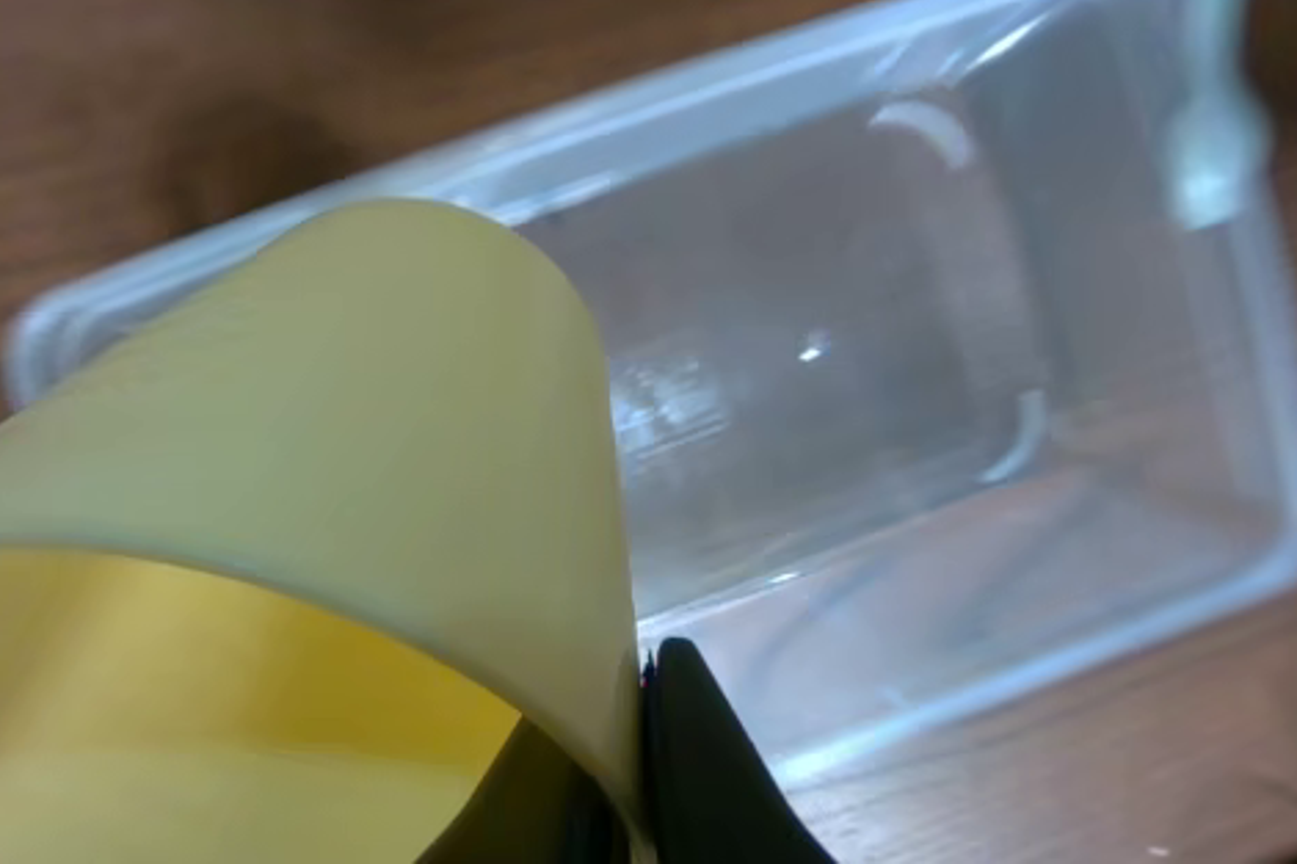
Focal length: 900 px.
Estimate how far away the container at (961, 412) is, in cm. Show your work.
Physical size ≈ 26.3 cm
Edge pixels: (572, 103), (809, 778)
Size in the image = √((809 − 572)² + (778 − 103)²) = 715 px
Depth = focal length × physical size ÷ size in the image = 900 × 26.3 ÷ 715 = 33.1 cm
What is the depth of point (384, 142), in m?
0.298
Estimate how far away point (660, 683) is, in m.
0.082
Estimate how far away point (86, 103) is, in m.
0.288
